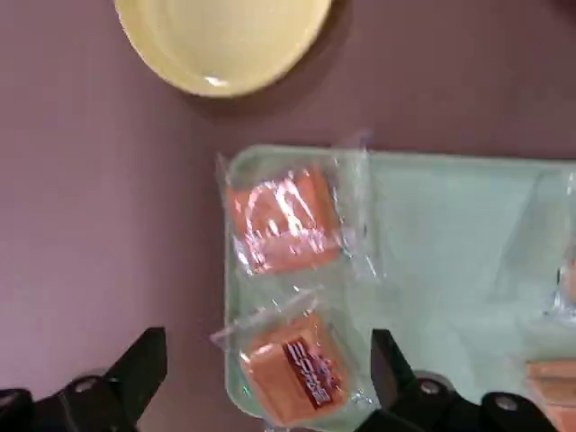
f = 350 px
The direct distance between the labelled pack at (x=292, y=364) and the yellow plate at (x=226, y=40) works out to 10.6 inches.
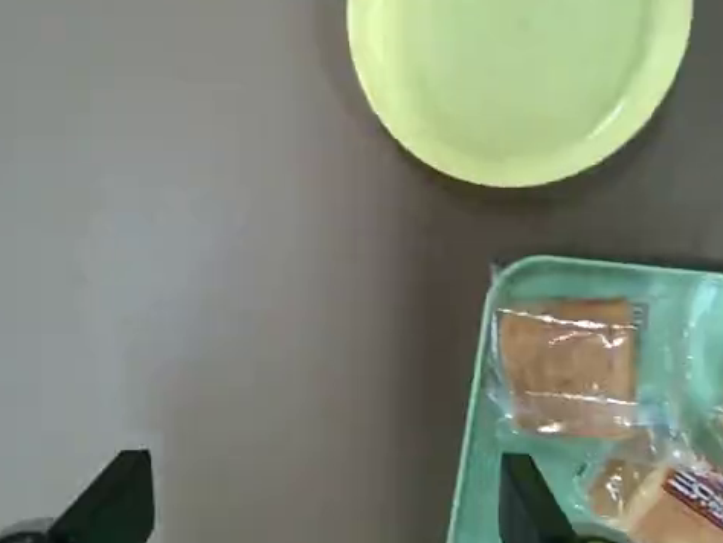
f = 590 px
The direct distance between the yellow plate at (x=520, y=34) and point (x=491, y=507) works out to 12.1 inches.
